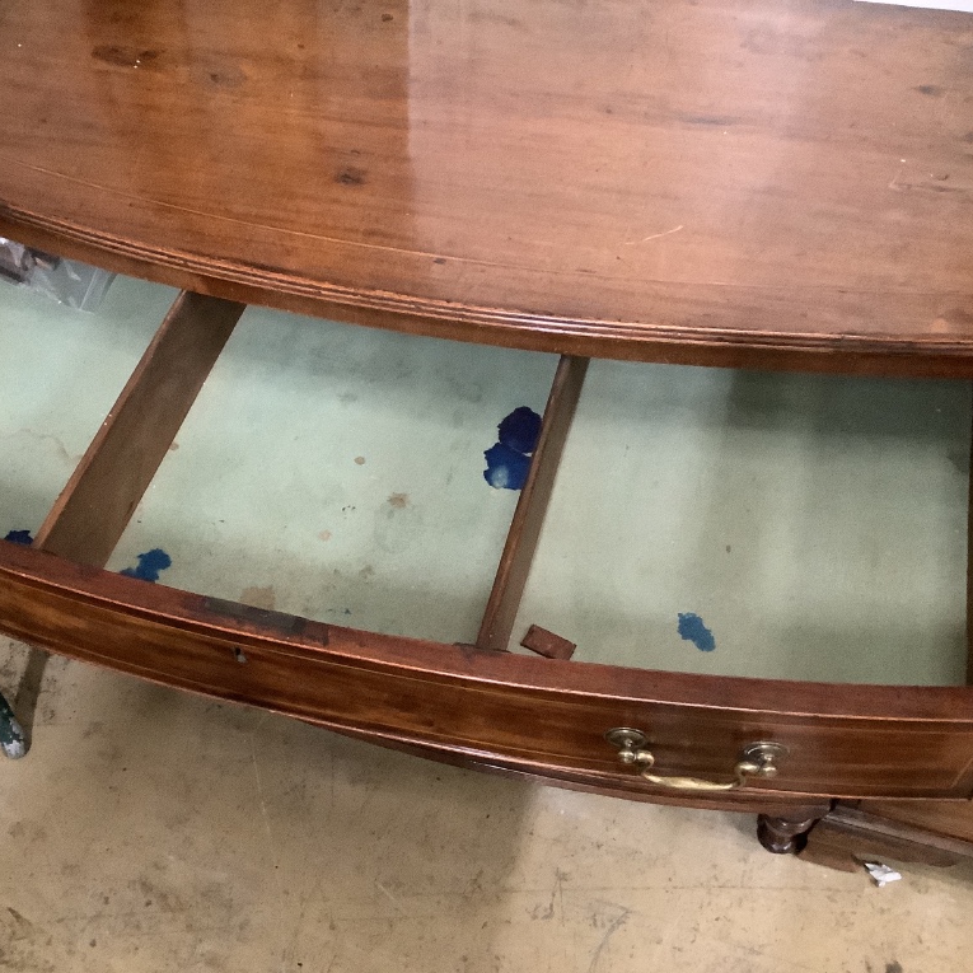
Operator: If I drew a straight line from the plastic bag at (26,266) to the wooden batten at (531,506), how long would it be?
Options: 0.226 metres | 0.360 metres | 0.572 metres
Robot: 0.572 metres
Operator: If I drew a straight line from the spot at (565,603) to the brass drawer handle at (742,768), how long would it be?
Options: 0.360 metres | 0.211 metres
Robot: 0.211 metres
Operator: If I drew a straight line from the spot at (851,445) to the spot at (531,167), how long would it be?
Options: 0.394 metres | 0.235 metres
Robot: 0.394 metres
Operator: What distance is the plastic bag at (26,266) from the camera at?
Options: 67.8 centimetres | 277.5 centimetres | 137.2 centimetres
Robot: 137.2 centimetres
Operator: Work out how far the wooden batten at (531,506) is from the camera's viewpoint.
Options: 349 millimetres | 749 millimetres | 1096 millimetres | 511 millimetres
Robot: 1096 millimetres
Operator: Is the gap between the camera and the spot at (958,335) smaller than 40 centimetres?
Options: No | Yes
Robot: No
